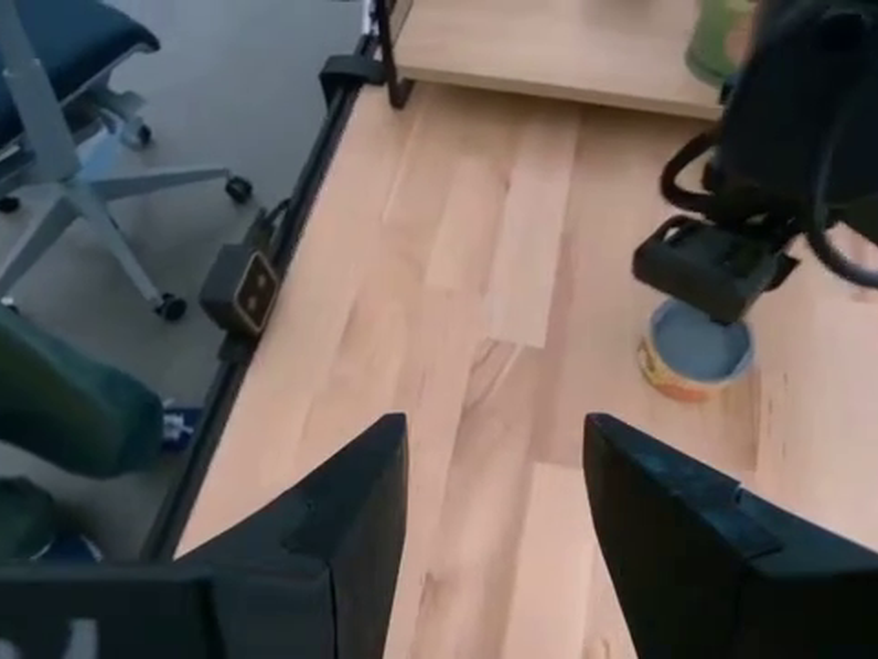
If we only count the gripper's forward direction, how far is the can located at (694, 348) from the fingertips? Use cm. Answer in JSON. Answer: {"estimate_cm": 24.5}
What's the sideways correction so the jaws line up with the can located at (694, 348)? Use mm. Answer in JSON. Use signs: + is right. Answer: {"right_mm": 143}
